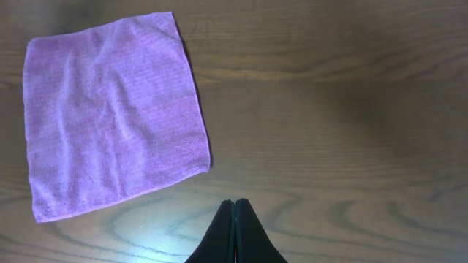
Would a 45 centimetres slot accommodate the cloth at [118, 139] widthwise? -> yep
